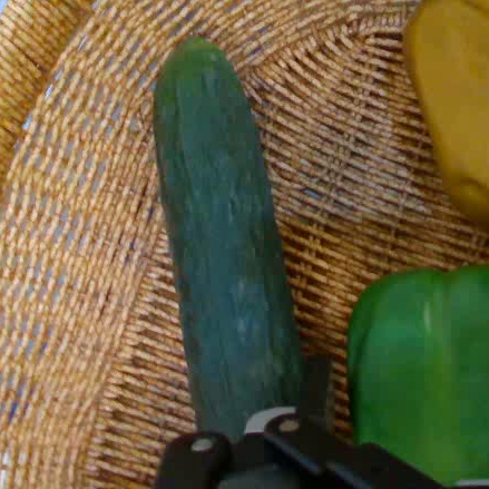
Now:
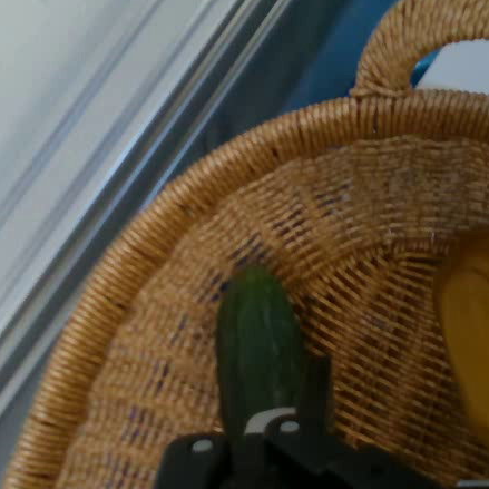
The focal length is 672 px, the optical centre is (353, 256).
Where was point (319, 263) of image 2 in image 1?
[273, 46]
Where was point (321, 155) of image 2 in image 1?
out of view
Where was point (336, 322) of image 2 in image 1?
[295, 113]
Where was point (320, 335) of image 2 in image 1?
[277, 128]
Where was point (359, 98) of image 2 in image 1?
out of view
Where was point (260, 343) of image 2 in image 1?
[204, 115]
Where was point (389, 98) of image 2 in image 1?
out of view
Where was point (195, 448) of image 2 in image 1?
on the gripper
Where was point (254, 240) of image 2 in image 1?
[196, 12]
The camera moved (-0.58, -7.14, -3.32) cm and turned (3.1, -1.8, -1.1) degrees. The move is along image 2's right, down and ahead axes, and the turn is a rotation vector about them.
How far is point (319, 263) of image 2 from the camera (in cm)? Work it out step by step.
In image 1: (273, 46)
Lens distortion: small
Corrected for the turn = (273, 46) rotated by (-3.1, 1.8, 1.1) degrees = (299, 85)
Disparity in y = 85 - 263 = -178 px
Pixels from centre = 85 - 256 = -171 px
Depth = (focal length × move down - pixels from centre × move ahead) / disparity = (672 × (-7.14) - (-171) × (-3.32)) / (-178) = (-4798.08 - 567.72) / (-178) = -5365.8 / (-178) = 30.1 cm
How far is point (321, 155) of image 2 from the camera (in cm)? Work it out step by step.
In image 1: out of view, so can't triangulate
Depth by eye ≈ 27.0 cm
